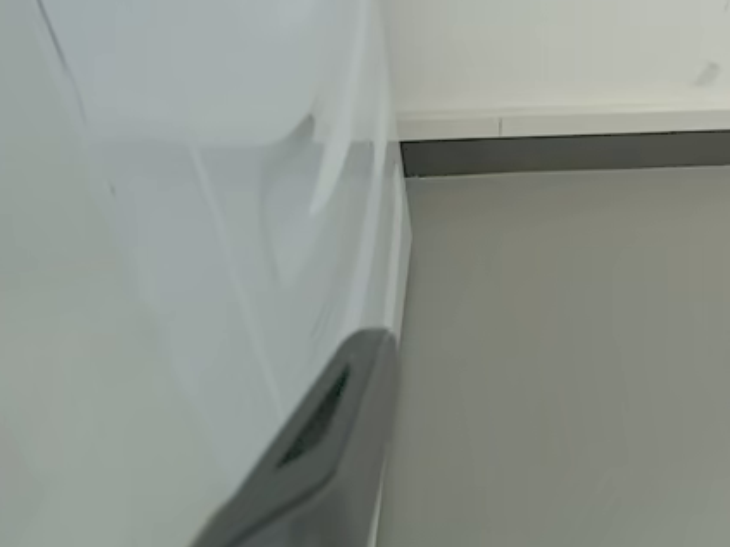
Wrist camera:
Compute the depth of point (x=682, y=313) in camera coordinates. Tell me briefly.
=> Somewhere near 71.4 centimeters.
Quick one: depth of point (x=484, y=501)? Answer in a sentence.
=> I'd estimate 60.3 centimeters.
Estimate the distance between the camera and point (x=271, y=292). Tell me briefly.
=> About 37.2 centimeters from the camera.
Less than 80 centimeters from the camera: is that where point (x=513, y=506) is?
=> yes
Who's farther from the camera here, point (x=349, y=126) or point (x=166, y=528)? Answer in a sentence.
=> I'd go with point (x=349, y=126).
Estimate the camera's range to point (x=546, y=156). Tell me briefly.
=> 90.6 centimeters from the camera.
